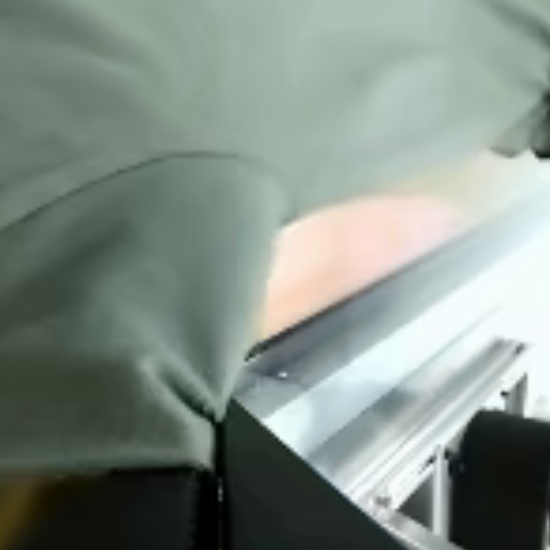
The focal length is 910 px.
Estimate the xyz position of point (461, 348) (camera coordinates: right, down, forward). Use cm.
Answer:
(14.7, 5.8, 72.9)

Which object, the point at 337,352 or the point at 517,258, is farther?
the point at 517,258

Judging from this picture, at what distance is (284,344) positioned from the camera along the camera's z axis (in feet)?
1.650

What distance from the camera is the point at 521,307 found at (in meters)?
0.854

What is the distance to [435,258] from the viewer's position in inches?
26.23

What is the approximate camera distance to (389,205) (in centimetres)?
58.6

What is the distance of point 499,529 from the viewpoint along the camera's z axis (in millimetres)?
669

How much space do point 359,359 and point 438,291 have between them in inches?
5.20

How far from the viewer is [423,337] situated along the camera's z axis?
2.137ft

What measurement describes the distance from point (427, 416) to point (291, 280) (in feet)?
0.779

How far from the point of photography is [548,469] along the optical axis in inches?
25.64

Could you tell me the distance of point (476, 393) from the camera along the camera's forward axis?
73.8 centimetres

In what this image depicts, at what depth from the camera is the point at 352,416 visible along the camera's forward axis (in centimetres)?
56.3

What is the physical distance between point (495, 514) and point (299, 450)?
0.229 metres

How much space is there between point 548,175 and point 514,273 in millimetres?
122

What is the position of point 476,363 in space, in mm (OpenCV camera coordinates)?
(170, 75, 777)

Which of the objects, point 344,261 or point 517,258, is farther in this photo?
point 517,258

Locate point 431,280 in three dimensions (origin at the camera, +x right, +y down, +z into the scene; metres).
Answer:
(0.112, 0.004, 0.658)

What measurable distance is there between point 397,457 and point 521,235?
11.46 inches

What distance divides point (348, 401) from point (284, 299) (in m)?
0.100

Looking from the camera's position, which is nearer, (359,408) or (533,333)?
(359,408)
